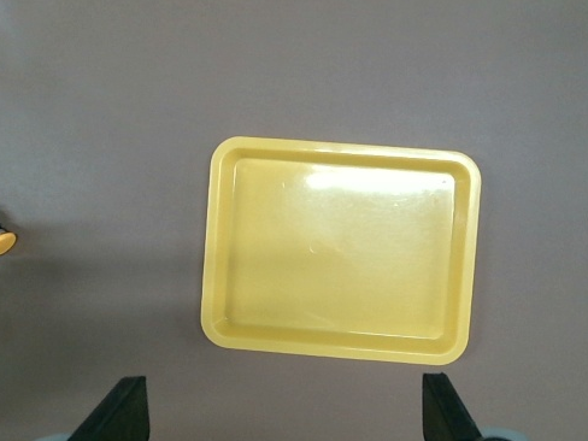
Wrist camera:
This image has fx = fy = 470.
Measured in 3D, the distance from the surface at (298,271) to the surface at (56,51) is 43.0 cm.
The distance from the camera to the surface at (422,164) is 57.1 cm.
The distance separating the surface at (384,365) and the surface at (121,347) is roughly 34.7 cm.
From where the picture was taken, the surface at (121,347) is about 62.7 cm away.
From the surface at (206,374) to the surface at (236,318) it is 8.4 cm.
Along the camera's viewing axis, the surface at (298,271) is 60.3 cm out.
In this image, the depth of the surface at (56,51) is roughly 62.0 cm.
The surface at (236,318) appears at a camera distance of 61.3 cm.
